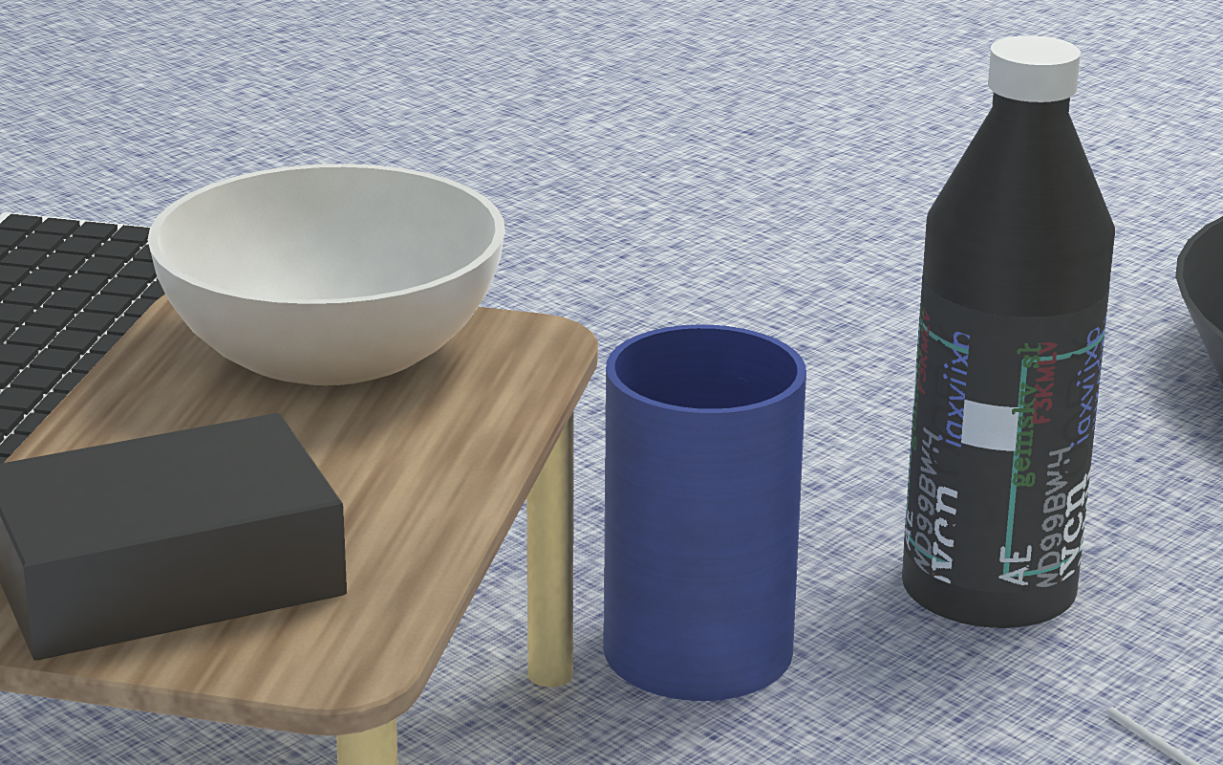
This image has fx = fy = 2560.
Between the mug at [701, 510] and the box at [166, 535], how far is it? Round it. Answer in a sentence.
The actual distance between the box at [166, 535] and the mug at [701, 510] is close to 9 inches.
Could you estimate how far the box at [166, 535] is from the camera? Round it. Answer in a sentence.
The box at [166, 535] is at a depth of 26 inches.
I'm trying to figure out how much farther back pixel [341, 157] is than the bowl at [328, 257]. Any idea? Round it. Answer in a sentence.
Measured from the camera, pixel [341, 157] sits behind the bowl at [328, 257] by 19 inches.
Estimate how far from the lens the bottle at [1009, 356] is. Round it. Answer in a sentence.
The bottle at [1009, 356] has a depth from the camera of 35 inches.
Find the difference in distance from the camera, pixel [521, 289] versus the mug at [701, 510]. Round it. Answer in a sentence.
Pixel [521, 289] is more remote from the camera than the mug at [701, 510] by 13 inches.
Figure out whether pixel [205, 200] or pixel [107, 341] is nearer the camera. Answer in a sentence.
Checking pixel [107, 341] against pixel [205, 200], the one with less depth is pixel [205, 200].
